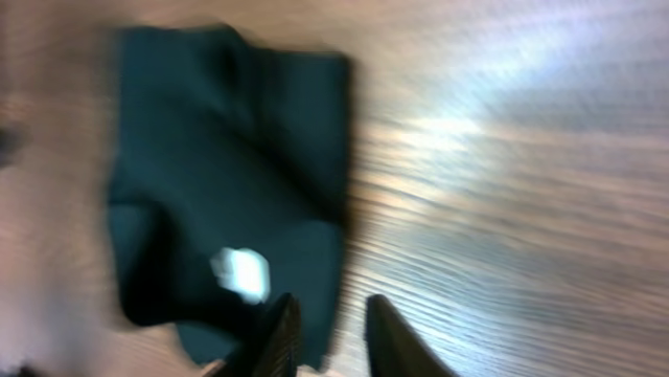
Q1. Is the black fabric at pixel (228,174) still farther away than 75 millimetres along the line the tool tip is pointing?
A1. Yes

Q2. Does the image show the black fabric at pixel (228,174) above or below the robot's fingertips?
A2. Above

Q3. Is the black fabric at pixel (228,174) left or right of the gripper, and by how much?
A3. 64 millimetres left

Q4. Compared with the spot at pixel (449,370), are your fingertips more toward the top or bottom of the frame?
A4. Top

